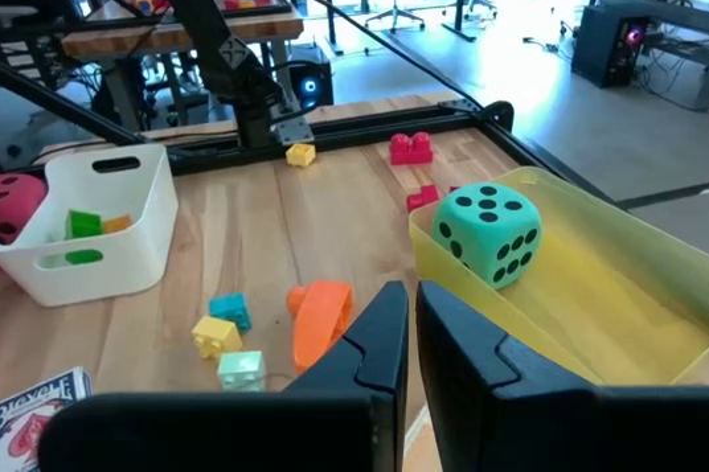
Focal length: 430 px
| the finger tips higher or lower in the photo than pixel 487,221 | lower |
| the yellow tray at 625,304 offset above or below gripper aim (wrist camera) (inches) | down: 6.2 |
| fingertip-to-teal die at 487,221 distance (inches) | 11.6 |
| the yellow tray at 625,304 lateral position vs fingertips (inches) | right: 9.0 |
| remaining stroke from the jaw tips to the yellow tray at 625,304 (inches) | 10.6 |
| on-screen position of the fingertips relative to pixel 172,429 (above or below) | above |
